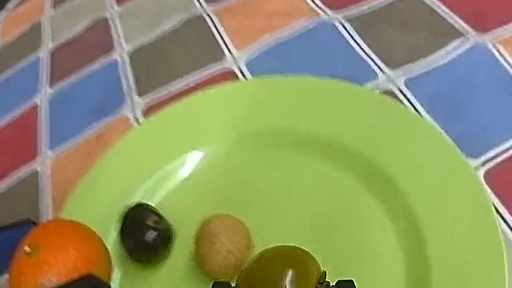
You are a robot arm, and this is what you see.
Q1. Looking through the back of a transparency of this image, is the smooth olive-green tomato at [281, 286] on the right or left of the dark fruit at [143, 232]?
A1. left

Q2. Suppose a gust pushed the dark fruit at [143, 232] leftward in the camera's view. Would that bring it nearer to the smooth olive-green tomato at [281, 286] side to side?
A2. no

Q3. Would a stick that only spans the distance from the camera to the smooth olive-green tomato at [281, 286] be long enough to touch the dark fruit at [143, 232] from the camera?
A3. no

